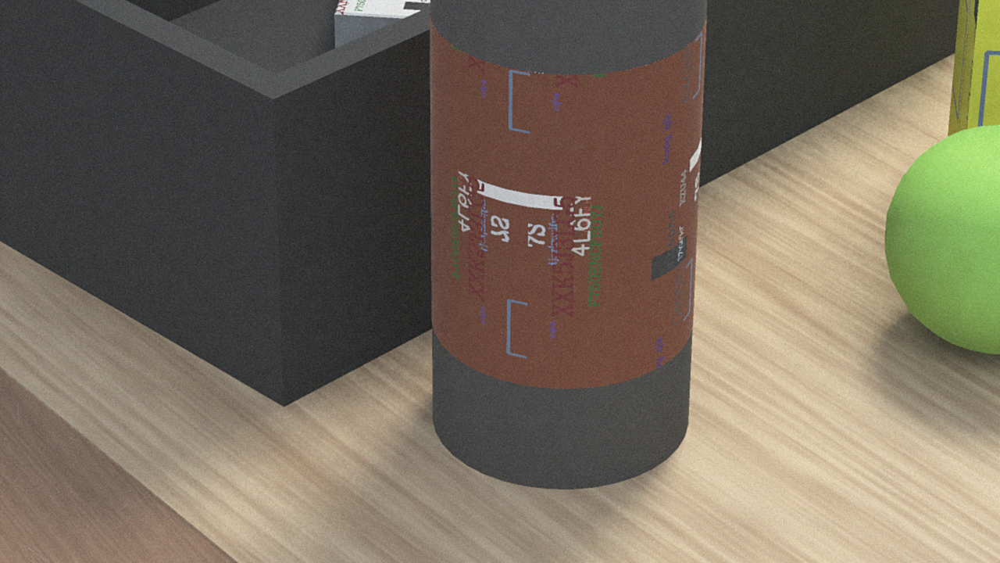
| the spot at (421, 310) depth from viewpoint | 113.8 centimeters |
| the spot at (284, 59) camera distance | 131.7 centimeters |
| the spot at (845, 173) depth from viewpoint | 124.5 centimeters |
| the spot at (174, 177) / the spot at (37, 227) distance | 9.7 centimeters |
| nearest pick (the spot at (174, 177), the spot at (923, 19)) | the spot at (174, 177) |
